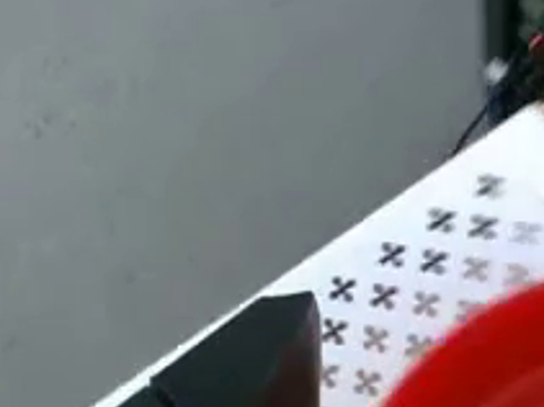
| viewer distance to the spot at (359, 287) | 23.0 cm |
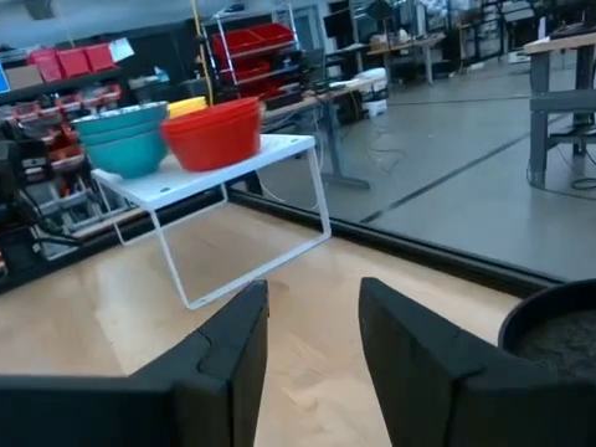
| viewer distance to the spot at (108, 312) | 47.6 cm |
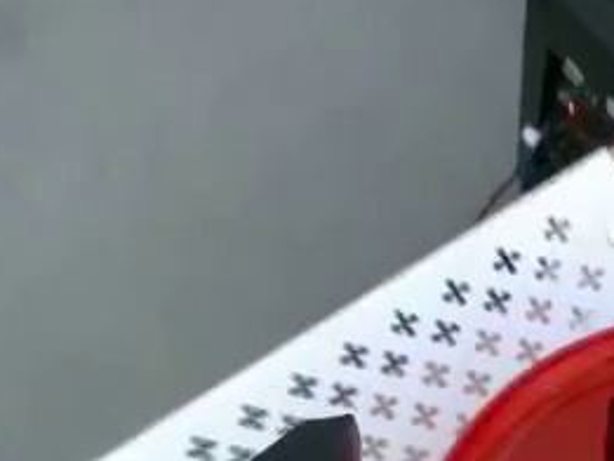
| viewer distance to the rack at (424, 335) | 20.5 cm |
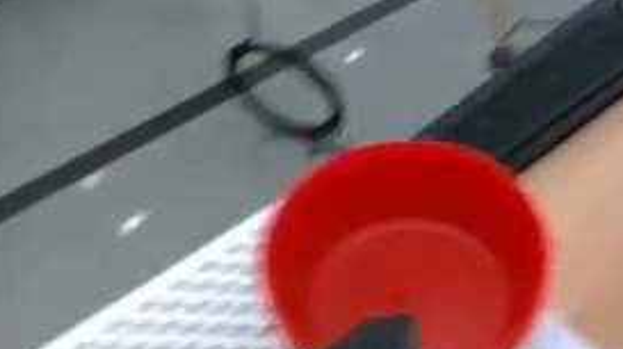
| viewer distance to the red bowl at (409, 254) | 35.4 cm |
